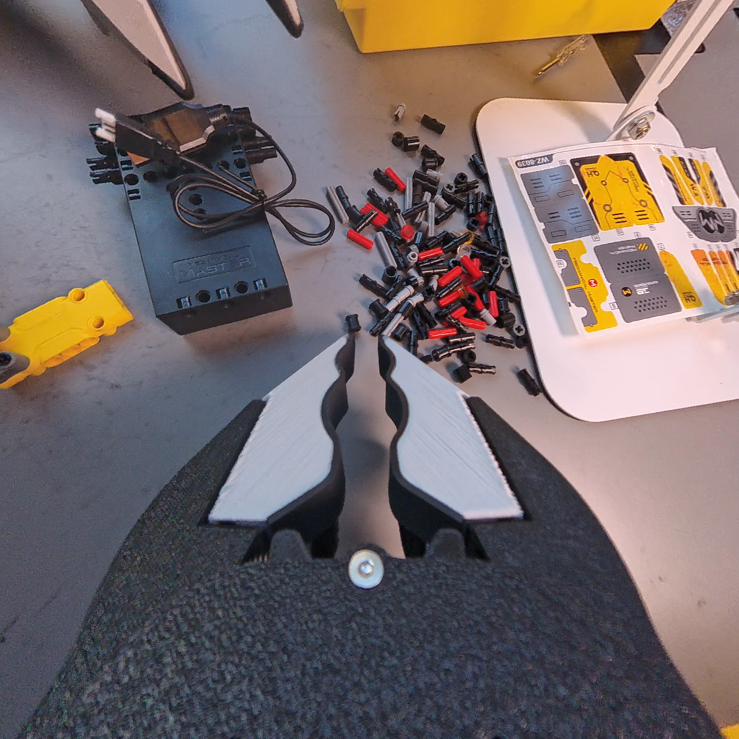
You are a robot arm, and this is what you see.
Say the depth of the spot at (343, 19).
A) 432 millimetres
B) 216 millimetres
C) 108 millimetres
B

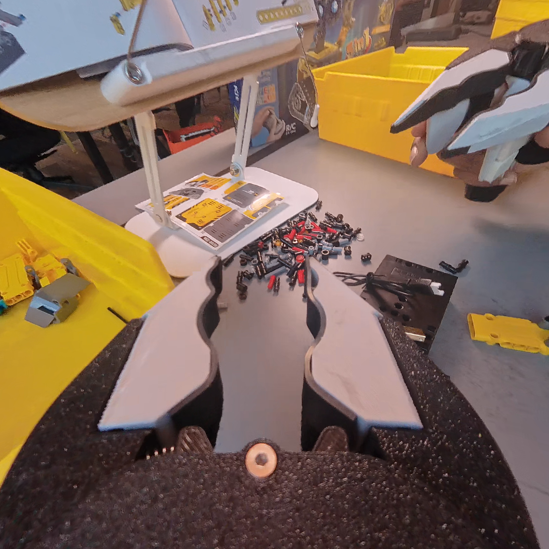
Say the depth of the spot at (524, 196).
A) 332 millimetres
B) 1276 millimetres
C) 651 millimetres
A

